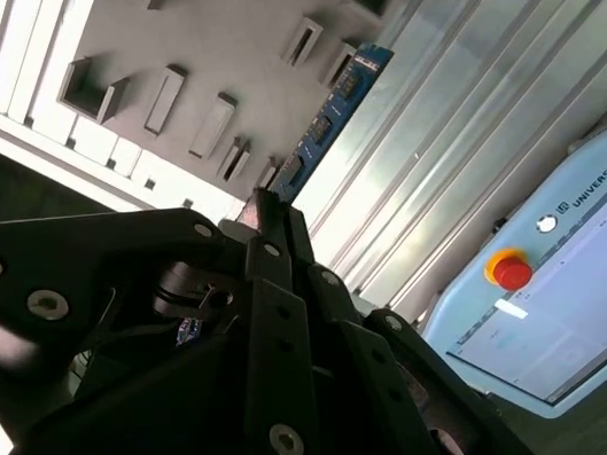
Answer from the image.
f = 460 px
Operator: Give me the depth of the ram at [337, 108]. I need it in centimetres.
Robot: About 16.6 centimetres.
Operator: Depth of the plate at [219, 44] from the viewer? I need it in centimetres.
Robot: About 36.0 centimetres.
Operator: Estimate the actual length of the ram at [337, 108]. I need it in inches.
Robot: About 2.5 inches.
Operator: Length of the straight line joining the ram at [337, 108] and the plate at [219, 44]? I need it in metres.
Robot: About 0.232 metres.
